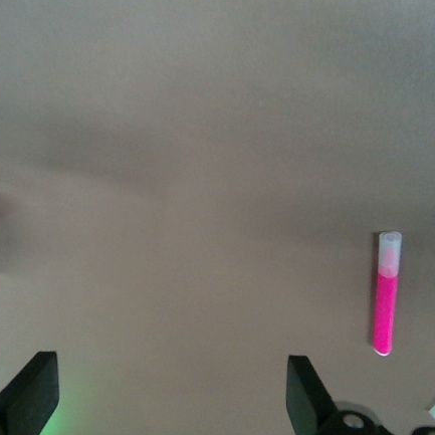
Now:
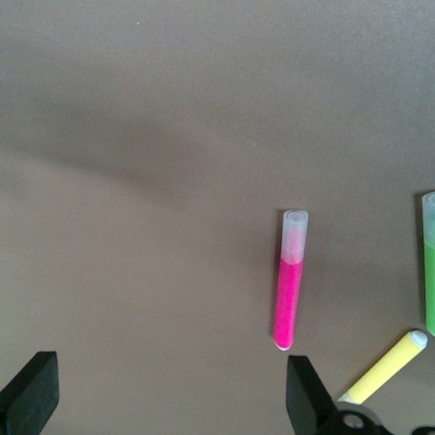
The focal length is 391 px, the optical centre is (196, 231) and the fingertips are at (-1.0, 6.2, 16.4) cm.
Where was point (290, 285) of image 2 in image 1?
[388, 296]
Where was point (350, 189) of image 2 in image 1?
out of view
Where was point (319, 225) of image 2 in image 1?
[411, 242]
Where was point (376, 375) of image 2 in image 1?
out of view
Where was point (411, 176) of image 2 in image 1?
out of view
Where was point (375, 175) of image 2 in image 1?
out of view
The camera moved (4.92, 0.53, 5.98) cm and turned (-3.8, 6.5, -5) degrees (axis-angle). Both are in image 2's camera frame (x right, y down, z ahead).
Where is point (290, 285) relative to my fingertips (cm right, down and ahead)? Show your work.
In image 1: (388, 296)
Lens distortion: small
Without the rotation = (388, 296) rotated by (3.8, -6.5, 5) degrees = (329, 281)
Parallax in x = 329 - 290 = 39 px
Pixels from centre = 329 - 196 = 133 px
Depth = (focal length × move right - pixels from centre × move ahead) / parallax = (391 × 4.92 - 133 × 5.98) / 39 = (1923.72 - 795.34) / 39 = 1128.38 / 39 = 28.9 cm
Right of the camera = (x - centre x) × depth / focal length = (290 - 196) × 28.9 / 391 = 6.9 cm
Down from the camera = (y - centre y) × depth / focal length = (285 - 231) × 28.9 / 391 = 4.0 cm
From the fingertips = (right, down, depth) - fingertips = (6.9, 4.0, 28.9) - (-1.0, 6.2, 16.4) = (7.9, -2.2, 12.5) cm
Is that point where the fingertips would close? no
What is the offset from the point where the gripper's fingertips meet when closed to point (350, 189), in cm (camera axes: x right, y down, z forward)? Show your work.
In image 1: out of view, so can't triangulate
Depth by eye ≈ 23.7 cm
Right of the camera = (x - centre x) × depth / focal length = (350 - 196) × 23.7 / 391 = 9.3 cm
Down from the camera = (y - centre y) × depth / focal length = (189 - 231) × 23.7 / 391 = -2.5 cm
From the fingertips = (right, down, depth) - fingertips = (9.3, -2.5, 23.7) - (-1.0, 6.2, 16.4) = (10.3, -8.7, 7.3) cm
Is that point where the fingertips would close? no
